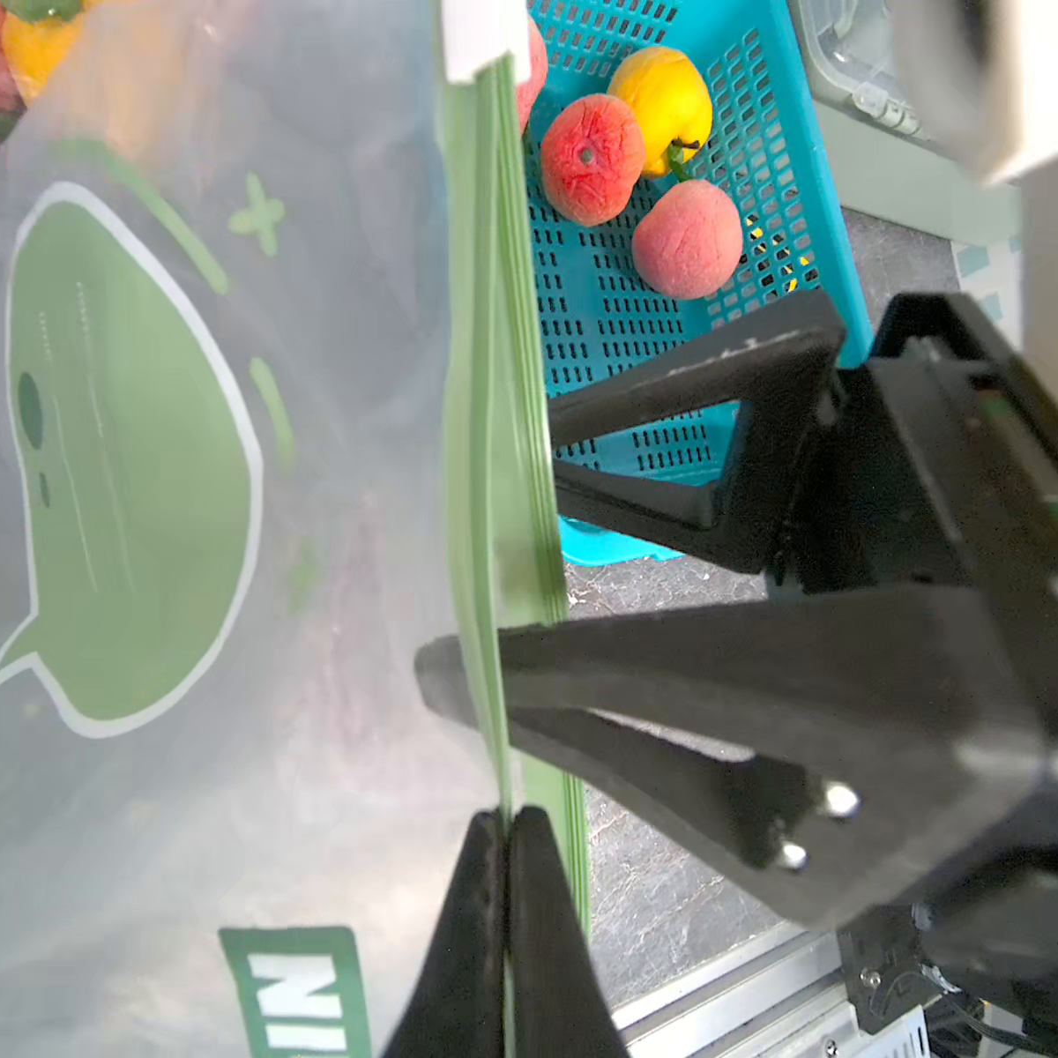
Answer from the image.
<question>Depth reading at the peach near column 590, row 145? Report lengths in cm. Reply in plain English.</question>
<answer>In this image, the depth of the peach near column 590, row 145 is roughly 35.2 centimetres.</answer>
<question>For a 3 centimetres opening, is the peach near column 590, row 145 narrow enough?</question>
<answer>No</answer>
